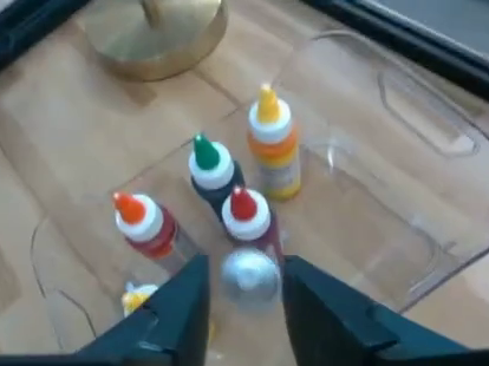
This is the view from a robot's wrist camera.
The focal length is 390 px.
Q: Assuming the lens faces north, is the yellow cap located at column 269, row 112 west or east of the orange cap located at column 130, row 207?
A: east
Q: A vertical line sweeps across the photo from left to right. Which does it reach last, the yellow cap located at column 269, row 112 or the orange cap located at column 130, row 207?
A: the yellow cap
